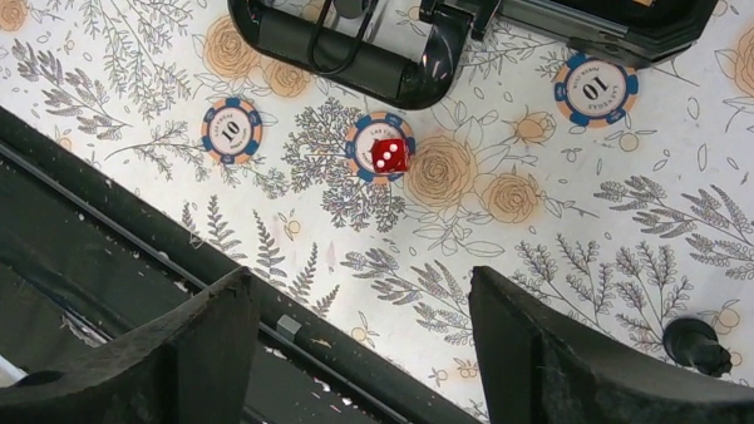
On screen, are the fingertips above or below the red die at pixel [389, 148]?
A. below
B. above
A
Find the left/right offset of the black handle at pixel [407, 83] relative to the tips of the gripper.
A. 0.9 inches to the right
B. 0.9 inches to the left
A
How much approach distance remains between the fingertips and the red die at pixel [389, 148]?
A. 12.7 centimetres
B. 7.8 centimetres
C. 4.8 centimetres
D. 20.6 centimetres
A
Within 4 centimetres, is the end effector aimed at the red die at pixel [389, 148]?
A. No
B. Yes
A
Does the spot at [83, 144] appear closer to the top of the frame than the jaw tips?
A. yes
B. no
A
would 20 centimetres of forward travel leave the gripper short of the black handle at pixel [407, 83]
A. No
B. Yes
A
